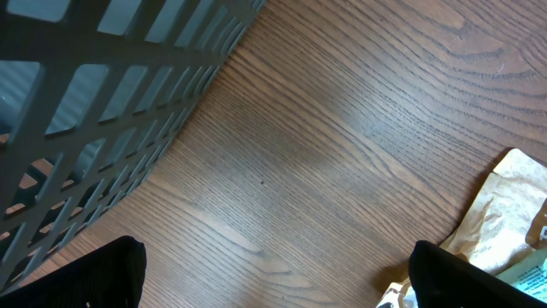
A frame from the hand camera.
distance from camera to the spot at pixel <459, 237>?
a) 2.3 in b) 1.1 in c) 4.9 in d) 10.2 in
d
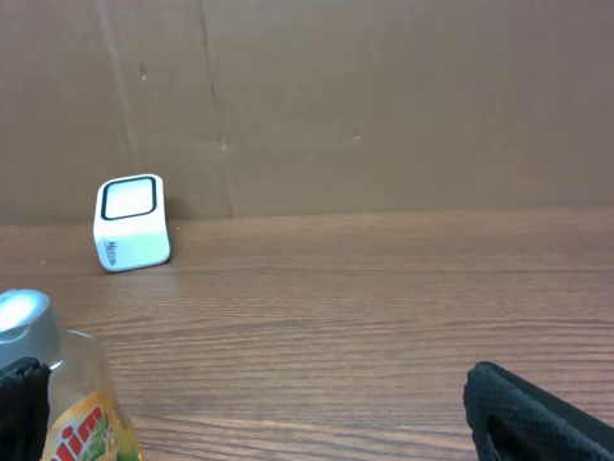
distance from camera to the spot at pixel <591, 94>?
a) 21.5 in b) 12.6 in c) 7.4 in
a
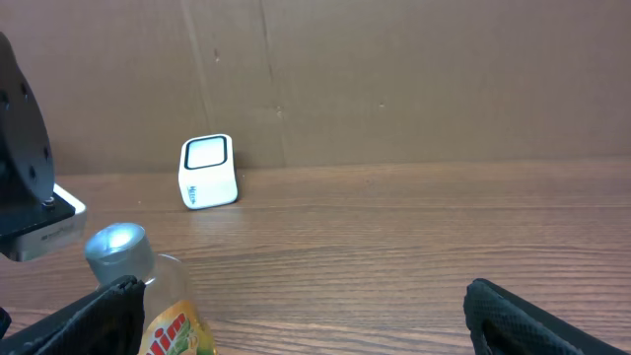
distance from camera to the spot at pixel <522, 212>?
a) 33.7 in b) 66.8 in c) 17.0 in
c
